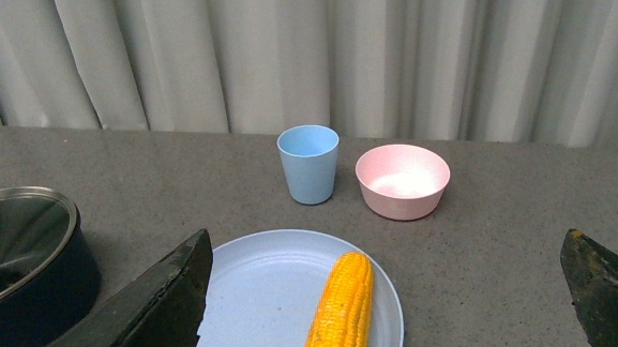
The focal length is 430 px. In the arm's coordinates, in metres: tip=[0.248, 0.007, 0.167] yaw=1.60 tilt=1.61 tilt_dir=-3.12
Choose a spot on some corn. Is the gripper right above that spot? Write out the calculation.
Corn: at (334, 326)
Going straight down, the gripper lands: below the picture
Error right in the picture ≈ -0.020 m
Error up in the picture ≈ 0.156 m
Picture right, in the arm's axes = (cos(yaw), sin(yaw)) = (cos(1.60), sin(1.60)) = (-0.029, 1.000)
Picture up, in the arm's axes = (-sin(yaw), cos(yaw)) = (-1.000, -0.029)
Move = error right × picture right + error up × picture up = -0.020 × (-0.029, 1.000) + 0.156 × (-1.000, -0.029) = (-0.155, -0.025) m
Target = tip + move = (0.248, 0.007) + (-0.155, -0.025) = (0.093, -0.018) m
Length of the move = √((-0.155)² + (-0.025)²) = 0.157 m
Lined up (within 0.02 m)? 0.157 ≥ 0.02, so no
